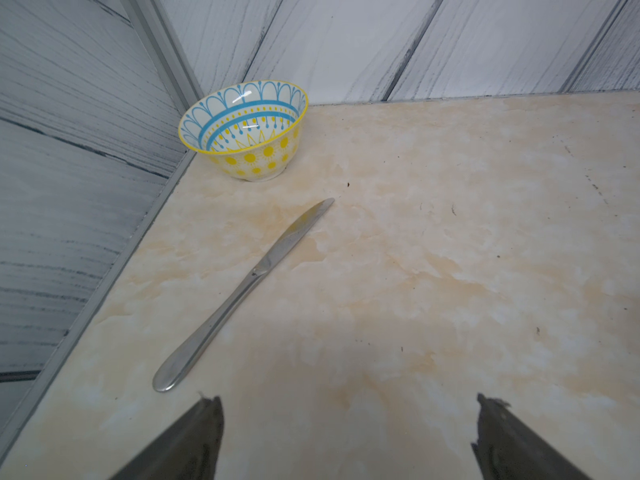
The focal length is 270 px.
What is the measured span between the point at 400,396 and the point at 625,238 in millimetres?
206

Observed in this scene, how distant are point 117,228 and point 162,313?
0.17m

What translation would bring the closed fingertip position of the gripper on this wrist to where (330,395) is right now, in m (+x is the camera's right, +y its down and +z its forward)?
(0.000, 0.031, 0.063)

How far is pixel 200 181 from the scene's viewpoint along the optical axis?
0.30m

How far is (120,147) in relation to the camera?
0.33 metres

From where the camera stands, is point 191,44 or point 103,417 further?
point 191,44

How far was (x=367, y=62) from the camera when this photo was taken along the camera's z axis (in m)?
0.34

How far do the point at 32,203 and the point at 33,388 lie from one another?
143 millimetres

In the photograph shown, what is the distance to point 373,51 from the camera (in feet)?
1.07

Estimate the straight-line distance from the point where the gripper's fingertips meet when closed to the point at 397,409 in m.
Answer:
0.07

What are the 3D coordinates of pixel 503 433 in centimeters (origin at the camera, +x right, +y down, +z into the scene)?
(5.1, 5.1, 6.9)

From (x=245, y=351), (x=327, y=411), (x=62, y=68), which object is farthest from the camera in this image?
(x=62, y=68)

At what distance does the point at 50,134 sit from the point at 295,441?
1.046 feet

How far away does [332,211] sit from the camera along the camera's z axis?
9.58 inches

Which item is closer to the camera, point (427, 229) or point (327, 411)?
point (327, 411)

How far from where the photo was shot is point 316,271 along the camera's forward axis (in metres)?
0.21

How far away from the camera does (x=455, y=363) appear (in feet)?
0.51

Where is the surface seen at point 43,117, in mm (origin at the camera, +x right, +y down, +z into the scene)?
(-240, -100, 258)

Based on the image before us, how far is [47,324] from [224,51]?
323mm

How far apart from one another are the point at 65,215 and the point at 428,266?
1.079 ft

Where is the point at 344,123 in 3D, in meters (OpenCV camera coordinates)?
(0.032, -0.131, 0.332)

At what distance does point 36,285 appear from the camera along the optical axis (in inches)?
9.62

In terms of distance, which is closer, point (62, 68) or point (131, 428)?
point (131, 428)

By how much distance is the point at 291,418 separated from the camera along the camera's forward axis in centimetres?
15.1

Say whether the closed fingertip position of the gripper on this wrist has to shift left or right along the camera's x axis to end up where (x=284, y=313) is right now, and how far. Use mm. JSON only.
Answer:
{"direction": "left", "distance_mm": 31}

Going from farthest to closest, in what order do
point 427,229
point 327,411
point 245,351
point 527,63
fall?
point 527,63
point 427,229
point 245,351
point 327,411

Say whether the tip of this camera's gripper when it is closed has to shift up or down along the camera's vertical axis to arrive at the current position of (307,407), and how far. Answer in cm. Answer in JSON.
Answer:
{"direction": "down", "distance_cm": 3.6}
